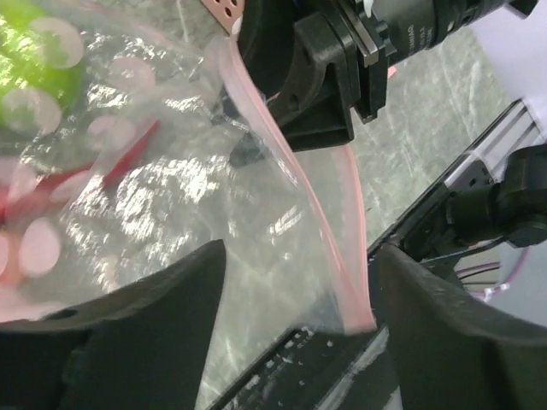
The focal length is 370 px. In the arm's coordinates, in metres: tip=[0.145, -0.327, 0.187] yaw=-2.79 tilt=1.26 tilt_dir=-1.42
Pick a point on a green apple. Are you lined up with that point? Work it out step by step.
Green apple: pixel (15, 53)
Going straight down, the gripper lands at: (195, 284)
Gap right in the image ≈ -0.126 m
Gap up in the image ≈ 0.108 m
Image right, in the arm's axes = (cos(yaw), sin(yaw)) = (cos(-2.79), sin(-2.79)) = (-0.939, -0.344)
Image up, in the arm's axes = (-sin(yaw), cos(yaw)) = (0.344, -0.939)
Move = gap right × image right + gap up × image up = -0.126 × (-0.939, -0.344) + 0.108 × (0.344, -0.939) = (0.155, -0.058) m
Target = tip + move = (0.145, -0.327) + (0.155, -0.058) = (0.300, -0.385) m
Length of the move = √(0.155² + (-0.058)²) = 0.165 m
Lined up (within 0.02 m)? 0.165 ≥ 0.02, so no
